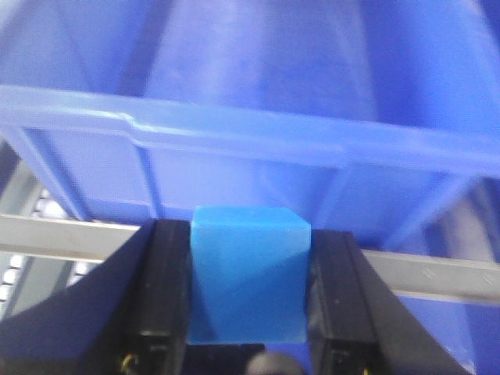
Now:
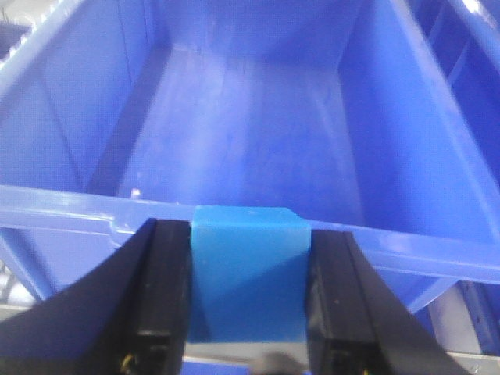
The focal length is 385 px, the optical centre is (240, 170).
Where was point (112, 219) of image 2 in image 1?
[131, 118]
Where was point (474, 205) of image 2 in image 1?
[494, 104]
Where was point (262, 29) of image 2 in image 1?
out of view
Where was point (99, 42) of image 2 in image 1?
out of view
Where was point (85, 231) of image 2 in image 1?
[104, 130]
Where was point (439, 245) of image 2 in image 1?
[455, 139]
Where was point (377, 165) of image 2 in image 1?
[396, 84]
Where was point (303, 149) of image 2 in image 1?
[320, 74]
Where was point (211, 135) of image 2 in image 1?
[225, 62]
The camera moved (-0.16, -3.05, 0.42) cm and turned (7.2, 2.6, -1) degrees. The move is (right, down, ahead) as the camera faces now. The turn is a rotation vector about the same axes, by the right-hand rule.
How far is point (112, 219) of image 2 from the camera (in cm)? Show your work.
In image 1: (131, 118)
Lens distortion: small
Without the rotation = (131, 118) rotated by (-7.2, -2.6, 1) degrees = (113, 164)
Parallax in y = 164 - 219 = -55 px
Pixels from centre = 164 - 170 = -6 px
Depth = (focal length · move down - pixels from centre · move ahead) / parallax = (385 · (-3.05) - (-6) · 0.42) / (-55) = (-1174.25 - (-2.52)) / (-55) = -1171.73 / (-55) = 21.3 cm
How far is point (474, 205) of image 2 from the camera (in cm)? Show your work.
In image 1: (494, 104)
Lens distortion: small
Without the rotation = (494, 104) rotated by (-7.2, -2.6, 1) degrees = (467, 158)
Parallax in y = 158 - 205 = -47 px
Pixels from centre = 158 - 170 = -12 px
Depth = (focal length · move down - pixels from centre · move ahead) / parallax = (385 · (-3.05) - (-12) · 0.42) / (-47) = (-1174.25 - (-5.04)) / (-47) = -1169.21 / (-47) = 24.9 cm
